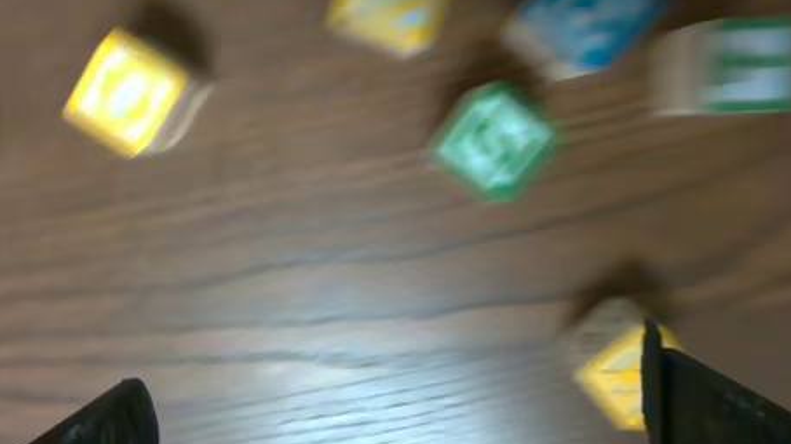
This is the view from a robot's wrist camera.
Please tell me how far I should go up or down in the tool frame to center on the yellow block at (131, 86). Roughly is fine. Tell me briefly.
Around 3 cm up, I think.
Q: lateral offset of the yellow block at (131, 86) from the end effector's fingertips. Roughly is fine. Tell me briefly.
For the yellow block at (131, 86): 8 cm left.
From the camera, how far is the yellow block at (131, 86)? Roughly is fine. Answer in a sentence.
I'd say 19 cm.
